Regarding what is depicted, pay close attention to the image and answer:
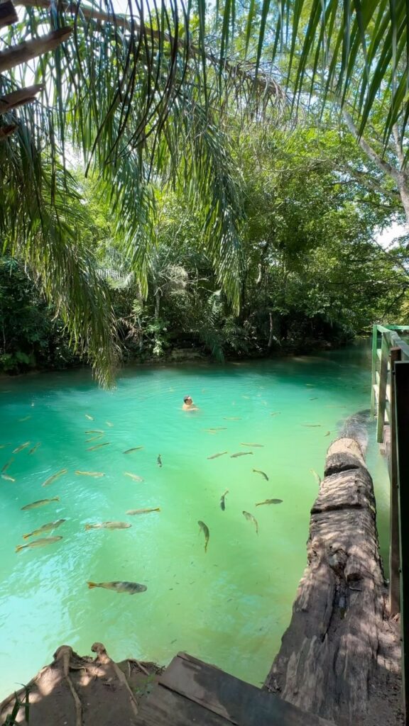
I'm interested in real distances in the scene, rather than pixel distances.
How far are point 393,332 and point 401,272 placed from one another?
1064cm

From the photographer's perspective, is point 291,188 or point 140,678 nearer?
point 140,678

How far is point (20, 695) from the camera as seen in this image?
2307 millimetres

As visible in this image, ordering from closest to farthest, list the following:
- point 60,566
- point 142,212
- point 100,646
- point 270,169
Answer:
1. point 100,646
2. point 60,566
3. point 142,212
4. point 270,169

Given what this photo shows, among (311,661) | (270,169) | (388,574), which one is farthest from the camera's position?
(270,169)

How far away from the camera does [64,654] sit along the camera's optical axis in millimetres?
2502

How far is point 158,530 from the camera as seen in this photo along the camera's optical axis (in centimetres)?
482

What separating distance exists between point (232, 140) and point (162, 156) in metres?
1.72

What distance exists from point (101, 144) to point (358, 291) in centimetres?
1198

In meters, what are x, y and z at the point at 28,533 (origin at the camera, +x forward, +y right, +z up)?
(4.72, -1.94, -1.88)

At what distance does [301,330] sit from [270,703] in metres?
20.9

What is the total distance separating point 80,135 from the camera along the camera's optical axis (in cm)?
399

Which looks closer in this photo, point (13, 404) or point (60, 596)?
point (60, 596)

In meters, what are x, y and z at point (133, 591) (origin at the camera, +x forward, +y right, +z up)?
(3.58, -0.59, -1.91)

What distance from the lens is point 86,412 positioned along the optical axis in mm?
9789

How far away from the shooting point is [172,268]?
14789mm

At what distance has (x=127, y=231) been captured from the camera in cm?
539

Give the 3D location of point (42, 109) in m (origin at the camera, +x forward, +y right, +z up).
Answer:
(3.51, -1.32, 2.07)

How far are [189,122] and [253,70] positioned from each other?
3.74 feet

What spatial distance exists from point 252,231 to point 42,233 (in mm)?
12344

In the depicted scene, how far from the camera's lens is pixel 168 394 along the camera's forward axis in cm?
1170

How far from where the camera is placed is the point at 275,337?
1891 centimetres

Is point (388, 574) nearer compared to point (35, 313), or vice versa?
point (388, 574)
